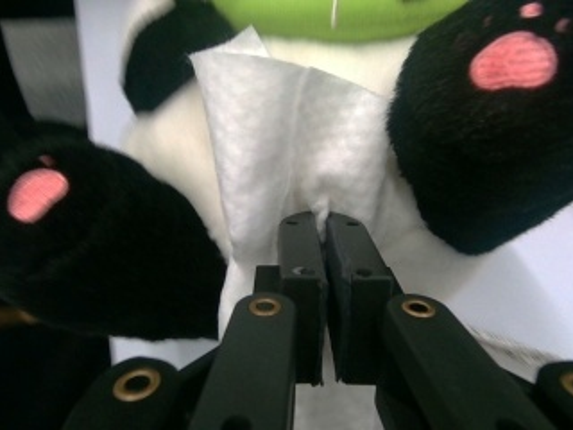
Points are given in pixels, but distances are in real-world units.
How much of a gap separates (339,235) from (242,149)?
3.8cm

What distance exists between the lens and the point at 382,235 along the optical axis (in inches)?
4.91

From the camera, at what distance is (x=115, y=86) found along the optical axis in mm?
258

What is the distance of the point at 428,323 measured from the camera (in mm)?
64

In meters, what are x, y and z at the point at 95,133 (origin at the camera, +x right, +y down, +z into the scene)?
(-0.116, -0.050, 0.234)

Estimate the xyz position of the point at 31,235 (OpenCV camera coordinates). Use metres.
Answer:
(-0.066, 0.005, 0.099)

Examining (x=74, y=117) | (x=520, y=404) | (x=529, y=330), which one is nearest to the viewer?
(x=520, y=404)

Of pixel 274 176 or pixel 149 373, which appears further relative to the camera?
pixel 274 176

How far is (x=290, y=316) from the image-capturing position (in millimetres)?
66

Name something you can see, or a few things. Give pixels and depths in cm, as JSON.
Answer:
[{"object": "white wipe", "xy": [294, 142], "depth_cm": 11.7}]

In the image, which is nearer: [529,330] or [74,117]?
[529,330]

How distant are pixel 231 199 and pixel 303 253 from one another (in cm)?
4.0

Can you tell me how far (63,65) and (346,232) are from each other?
1.574 m

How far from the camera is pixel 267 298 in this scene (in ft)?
0.233

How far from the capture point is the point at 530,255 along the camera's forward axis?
0.190 metres

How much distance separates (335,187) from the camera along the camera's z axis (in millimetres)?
120

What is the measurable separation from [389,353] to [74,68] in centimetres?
156.8

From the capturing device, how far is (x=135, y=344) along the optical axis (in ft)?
0.544
